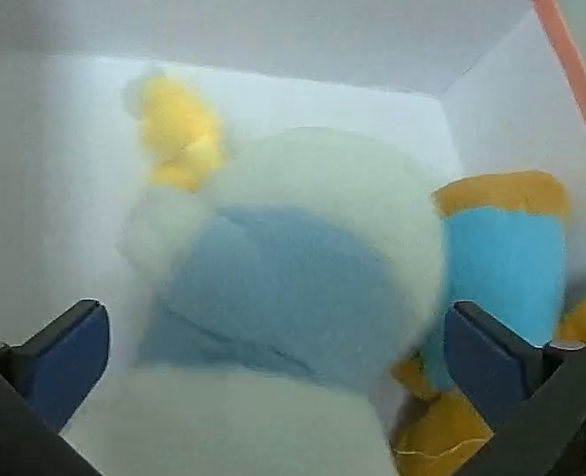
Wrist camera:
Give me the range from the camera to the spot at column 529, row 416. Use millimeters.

81 mm.

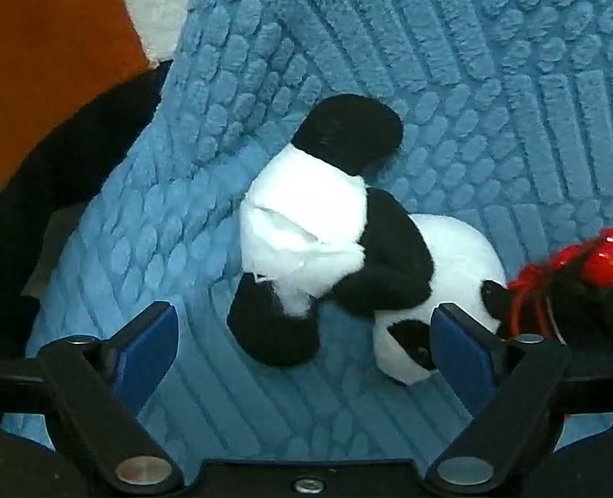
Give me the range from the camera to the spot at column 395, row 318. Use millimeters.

192 mm.

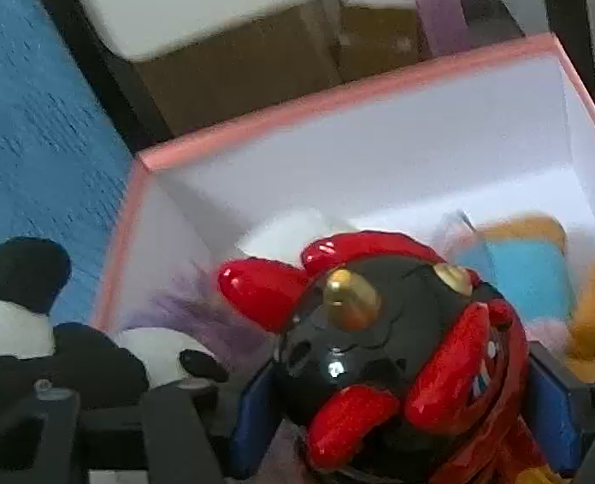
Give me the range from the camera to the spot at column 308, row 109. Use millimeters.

396 mm.

